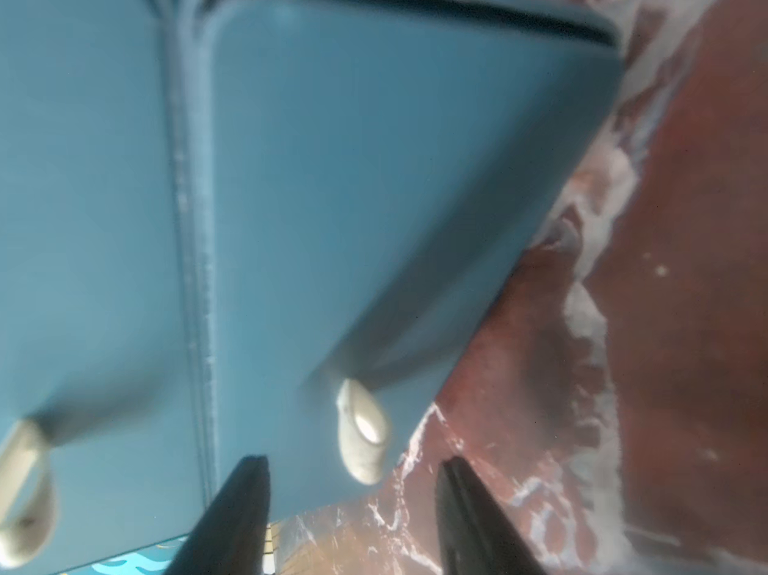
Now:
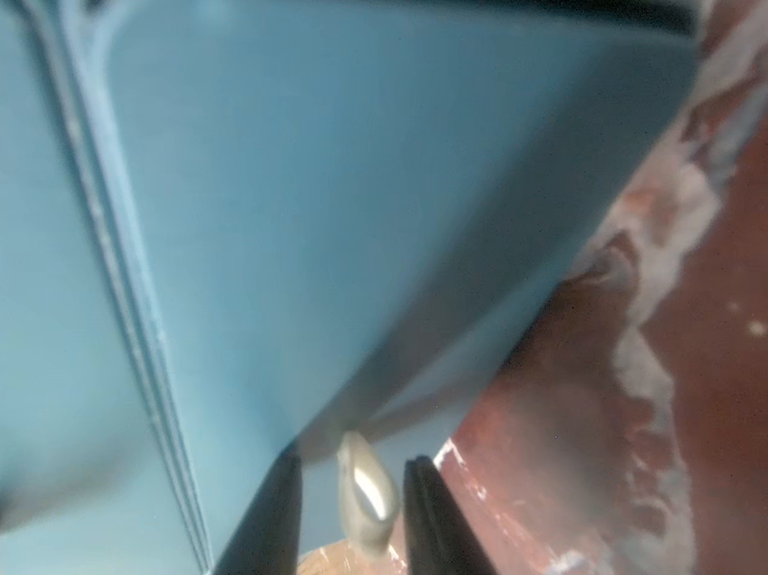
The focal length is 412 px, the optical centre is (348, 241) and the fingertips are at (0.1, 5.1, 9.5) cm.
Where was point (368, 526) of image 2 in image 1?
[363, 450]
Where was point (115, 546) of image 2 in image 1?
[140, 476]
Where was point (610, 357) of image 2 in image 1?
[561, 307]
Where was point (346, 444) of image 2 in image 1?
[346, 390]
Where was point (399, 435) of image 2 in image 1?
[393, 387]
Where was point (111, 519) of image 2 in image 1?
[142, 446]
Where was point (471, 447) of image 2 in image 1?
[451, 406]
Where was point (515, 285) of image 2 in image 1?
[490, 244]
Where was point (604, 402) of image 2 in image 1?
[557, 345]
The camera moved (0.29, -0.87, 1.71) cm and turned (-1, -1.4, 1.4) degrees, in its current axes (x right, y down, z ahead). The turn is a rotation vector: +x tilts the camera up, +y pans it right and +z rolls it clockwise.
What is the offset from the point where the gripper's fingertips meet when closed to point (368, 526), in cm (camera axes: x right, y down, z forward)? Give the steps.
Same point in image 1: (363, 450)
Lens distortion: small
Corrected for the turn = (363, 450) rotated by (1, 1.4, -1.4) degrees = (378, 441)
Disparity in y = 441 − 526 = -85 px
Pixels from centre = 441 − 241 = 200 px
Depth = (focal length × move down − pixels from centre × move ahead) ÷ disparity = (412 × (-0.87) − 200 × 1.71) ÷ (-85) = (-358.44 − 342) ÷ (-85) = -700.44 ÷ (-85) = 8.2 cm
Right of the camera ≈ 0.4 cm
Down from the camera ≈ 5.3 cm
From the fingertips = (right, down, depth) − fingertips = (0.4, 5.3, 8.2) − (0.1, 5.1, 9.5) = (0.3, 0.2, -1.3) cm
Between the fingers? yes
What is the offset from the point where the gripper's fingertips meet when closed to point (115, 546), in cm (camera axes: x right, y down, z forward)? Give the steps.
Same point in image 1: (140, 476)
Lens distortion: small
Corrected for the turn = (140, 476) rotated by (1, 1.4, -1.4) degrees = (160, 469)
Disparity in y = 469 − 546 = -77 px
Pixels from centre = 469 − 241 = 228 px
Depth = (focal length × move down − pixels from centre × move ahead) ÷ disparity = (412 × (-0.87) − 228 × 1.71) ÷ (-77) = (-358.44 − 389.88) ÷ (-77) = -748.32 ÷ (-77) = 9.7 cm
Right of the camera ≈ -5.5 cm
Down from the camera ≈ 6.7 cm
From the fingertips = (right, down, depth) − fingertips = (-5.5, 6.7, 9.7) − (0.1, 5.1, 9.5) = (-5.6, 1.6, 0.2) cm
Between the fingers? no
